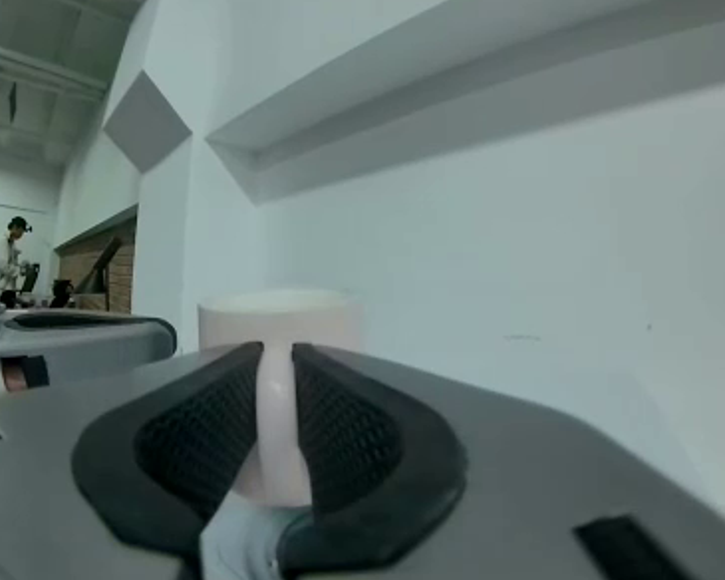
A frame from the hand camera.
Would you say the spot at [437, 362] lies more than 100 cm from where the camera is? Answer yes or no. -> No
What is the distance between the camera and the spot at [390, 4]? -> About 31.7 cm
Camera-to-spot at [364, 26] range? -> About 34.5 cm
How far into the scene is the spot at [86, 106], counting from the camera? -> About 204.5 cm
what depth is the spot at [96, 52] at -> About 142.4 cm
